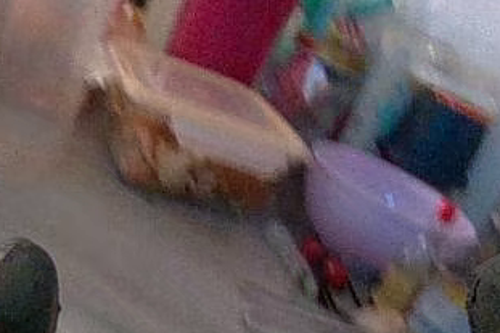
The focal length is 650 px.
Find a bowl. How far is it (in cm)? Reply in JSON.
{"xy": [362, 208], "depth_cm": 44.4}
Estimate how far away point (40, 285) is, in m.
0.09
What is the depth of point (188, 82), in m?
0.46
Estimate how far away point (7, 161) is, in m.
0.37
